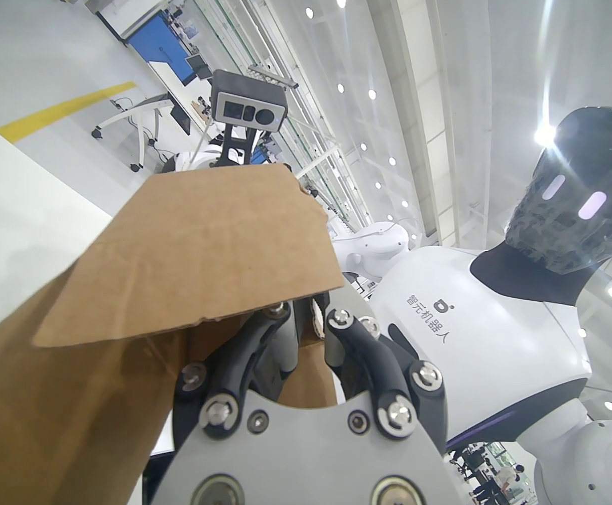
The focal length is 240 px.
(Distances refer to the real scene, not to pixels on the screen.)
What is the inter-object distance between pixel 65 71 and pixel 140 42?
3154 mm

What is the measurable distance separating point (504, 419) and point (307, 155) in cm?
669.9

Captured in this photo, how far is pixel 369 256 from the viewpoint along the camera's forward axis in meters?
0.503

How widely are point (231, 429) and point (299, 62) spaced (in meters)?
6.858

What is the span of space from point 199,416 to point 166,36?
629.4 cm

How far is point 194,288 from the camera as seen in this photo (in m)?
0.074

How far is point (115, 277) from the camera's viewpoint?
76 millimetres

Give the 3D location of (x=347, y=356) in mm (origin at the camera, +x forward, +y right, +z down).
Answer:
(85, 15, 37)

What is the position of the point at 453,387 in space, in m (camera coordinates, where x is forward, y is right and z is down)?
(0.280, 0.179, 0.165)

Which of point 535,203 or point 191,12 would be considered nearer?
point 535,203

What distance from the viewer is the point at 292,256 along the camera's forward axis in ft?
0.276

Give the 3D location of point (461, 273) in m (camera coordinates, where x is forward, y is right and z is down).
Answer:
(0.348, 0.231, 0.031)

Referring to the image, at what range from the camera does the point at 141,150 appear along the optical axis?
2079 mm

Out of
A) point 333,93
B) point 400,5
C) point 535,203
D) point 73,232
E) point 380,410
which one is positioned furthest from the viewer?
point 333,93

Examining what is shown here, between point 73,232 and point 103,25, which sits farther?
point 103,25

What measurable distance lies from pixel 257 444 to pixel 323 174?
6625 millimetres

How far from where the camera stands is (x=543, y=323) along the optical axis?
0.283 m

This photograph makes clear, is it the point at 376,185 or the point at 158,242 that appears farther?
the point at 376,185

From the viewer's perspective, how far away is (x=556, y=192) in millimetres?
286

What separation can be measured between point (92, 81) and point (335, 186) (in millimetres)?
5125

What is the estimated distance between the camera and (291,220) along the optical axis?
0.326 ft

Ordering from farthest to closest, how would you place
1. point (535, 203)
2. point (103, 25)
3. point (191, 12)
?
point (191, 12), point (103, 25), point (535, 203)

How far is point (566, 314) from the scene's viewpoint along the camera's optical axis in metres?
0.288
